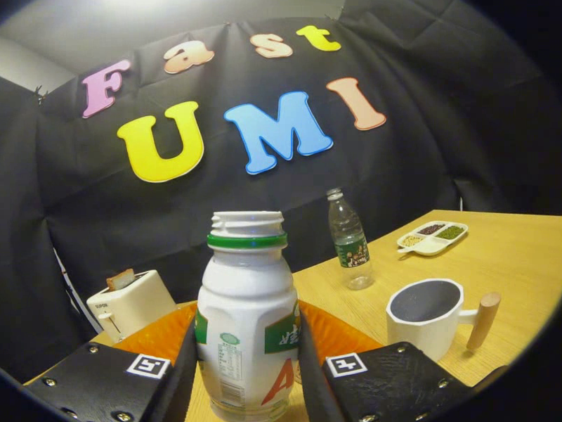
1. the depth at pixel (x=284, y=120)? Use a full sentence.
Pixel (x=284, y=120) is at a depth of 805 mm.
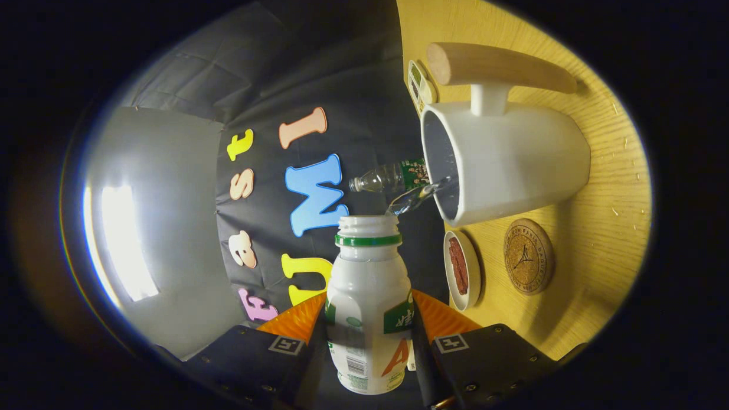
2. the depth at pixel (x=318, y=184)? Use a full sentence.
Pixel (x=318, y=184) is at a depth of 846 mm.
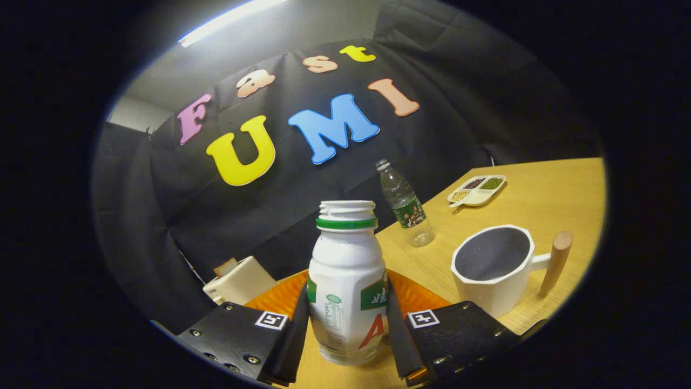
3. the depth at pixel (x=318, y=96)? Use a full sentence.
Pixel (x=318, y=96) is at a depth of 707 mm.
